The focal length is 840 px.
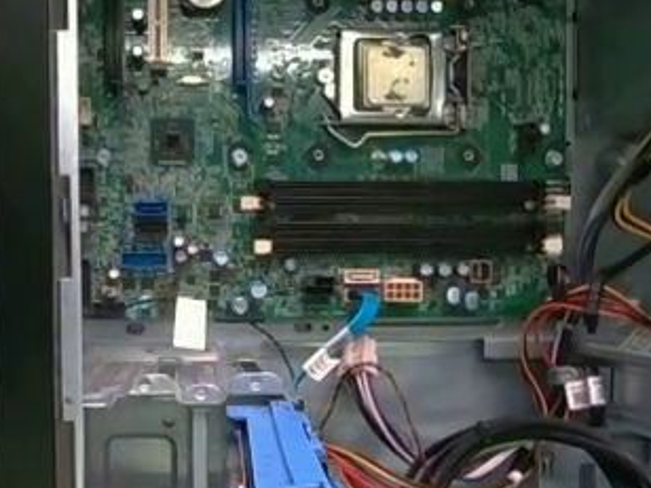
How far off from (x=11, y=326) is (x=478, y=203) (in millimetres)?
255

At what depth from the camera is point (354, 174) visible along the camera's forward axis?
1.397 feet

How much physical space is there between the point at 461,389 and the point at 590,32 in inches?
7.53

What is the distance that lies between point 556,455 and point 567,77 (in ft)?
0.628

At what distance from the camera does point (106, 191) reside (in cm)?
40.4

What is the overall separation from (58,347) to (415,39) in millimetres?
257

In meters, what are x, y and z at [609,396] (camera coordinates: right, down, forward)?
(0.129, 0.070, 0.395)

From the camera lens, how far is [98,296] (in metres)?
0.400

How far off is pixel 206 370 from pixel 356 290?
0.417ft

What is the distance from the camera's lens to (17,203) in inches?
9.70

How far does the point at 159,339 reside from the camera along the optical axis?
0.407 m

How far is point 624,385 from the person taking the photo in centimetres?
38.4

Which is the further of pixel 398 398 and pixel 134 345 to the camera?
pixel 398 398

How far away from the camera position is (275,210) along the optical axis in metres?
0.413

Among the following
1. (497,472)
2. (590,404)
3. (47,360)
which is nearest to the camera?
(47,360)

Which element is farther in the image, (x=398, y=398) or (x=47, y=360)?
(x=398, y=398)

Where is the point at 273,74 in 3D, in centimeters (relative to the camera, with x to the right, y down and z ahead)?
(-2.6, -8.3, 42.0)

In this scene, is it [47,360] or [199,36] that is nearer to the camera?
[47,360]

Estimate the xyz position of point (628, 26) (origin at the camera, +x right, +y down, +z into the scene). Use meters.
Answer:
(0.137, -0.098, 0.407)

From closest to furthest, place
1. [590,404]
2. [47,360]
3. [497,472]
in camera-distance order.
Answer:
1. [47,360]
2. [590,404]
3. [497,472]

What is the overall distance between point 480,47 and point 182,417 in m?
0.240

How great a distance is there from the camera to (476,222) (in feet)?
1.409

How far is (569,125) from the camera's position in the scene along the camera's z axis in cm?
45.3
